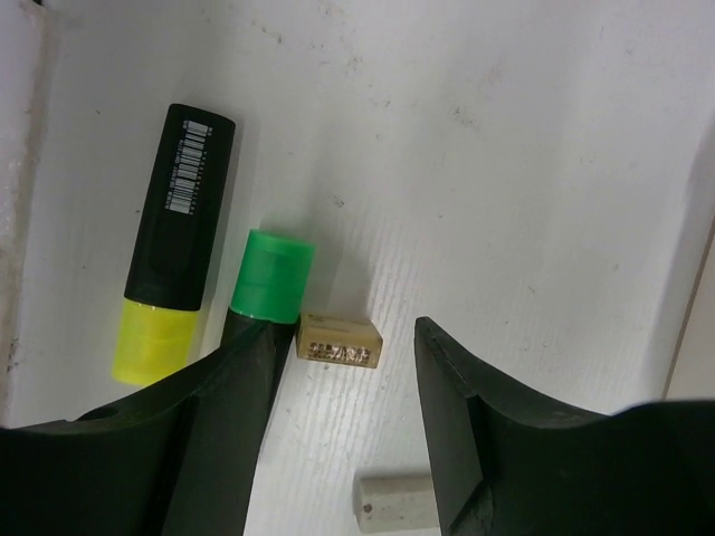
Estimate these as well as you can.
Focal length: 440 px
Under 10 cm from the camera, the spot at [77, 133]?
no

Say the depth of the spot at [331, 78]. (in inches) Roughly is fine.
Maybe 7 in.

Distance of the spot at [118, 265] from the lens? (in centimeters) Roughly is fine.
Somewhere near 17 cm.

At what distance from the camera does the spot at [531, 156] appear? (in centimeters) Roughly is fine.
Roughly 19 cm.

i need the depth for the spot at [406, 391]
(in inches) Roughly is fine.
The depth is 8 in.

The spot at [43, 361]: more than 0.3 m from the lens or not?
no

